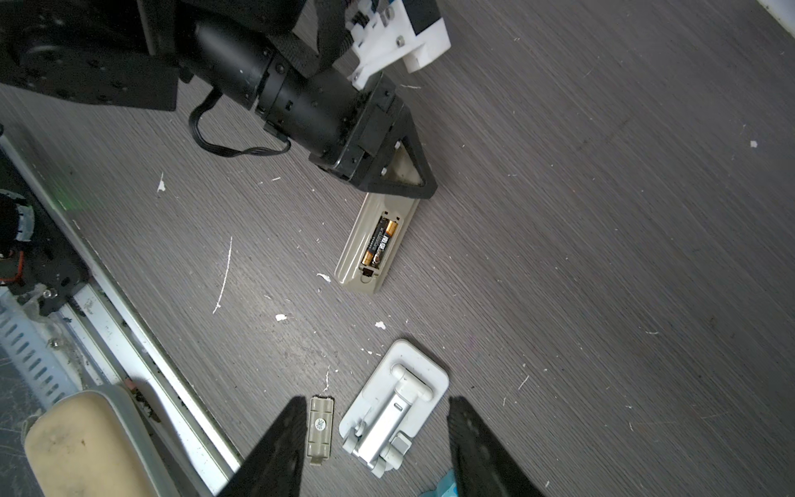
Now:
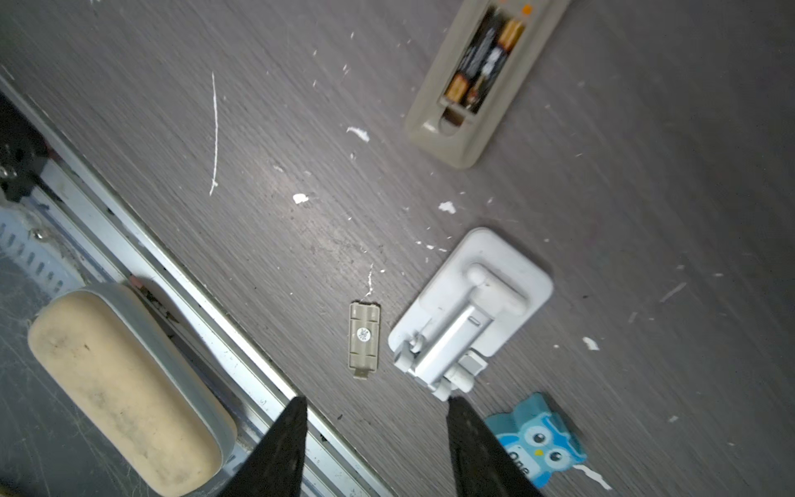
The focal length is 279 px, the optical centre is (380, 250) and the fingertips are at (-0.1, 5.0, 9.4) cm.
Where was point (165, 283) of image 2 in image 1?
[157, 384]
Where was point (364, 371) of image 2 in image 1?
[319, 459]
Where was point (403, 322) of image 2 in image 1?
[350, 411]
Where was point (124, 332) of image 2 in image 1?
[119, 428]
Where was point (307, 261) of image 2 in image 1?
[281, 364]
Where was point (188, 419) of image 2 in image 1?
out of view
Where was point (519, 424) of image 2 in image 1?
[440, 495]
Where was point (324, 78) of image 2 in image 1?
[304, 244]
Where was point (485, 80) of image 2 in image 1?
[381, 252]
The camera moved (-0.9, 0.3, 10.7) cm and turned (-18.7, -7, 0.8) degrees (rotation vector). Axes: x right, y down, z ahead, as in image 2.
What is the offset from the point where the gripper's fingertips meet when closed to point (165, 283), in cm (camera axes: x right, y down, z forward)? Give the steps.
Match in image 1: (157, 384)
Lens distortion: small
Without the rotation = (157, 384) rotated by (18.7, 7, -0.8) degrees = (225, 280)
Shift in x = 225 - 165 = 60 px
Pixels from centre = 225 - 380 = -155 px
Depth = (focal length * move right - pixels from centre * move ahead) / shift = (279 * (-0.9) - (-155) * 10.7) / 60 = (-251.1 - (-1658.5)) / 60 = 1407.4 / 60 = 23.5 cm
Right of the camera ≈ -18.1 cm
Down from the camera ≈ 2.5 cm
Offset = (right, down, depth) - fingertips = (-18.1, 2.5, 23.5) - (-0.1, 5.0, 9.4) = (-18.0, -2.5, 14.1) cm
Would closing now pinch that exact spot? no
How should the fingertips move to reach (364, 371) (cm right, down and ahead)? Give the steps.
Match in image 1: (319, 459)
Lens distortion: small, but non-square pixels can throw off triangulation
Depth by eye ≈ 23.0 cm
Right of the camera ≈ -1.3 cm
Down from the camera ≈ 9.3 cm
Offset = (right, down, depth) - fingertips = (-1.3, 9.3, 23.0) - (-0.1, 5.0, 9.4) = (-1.2, 4.3, 13.6) cm
Would closing now pinch that exact spot? no
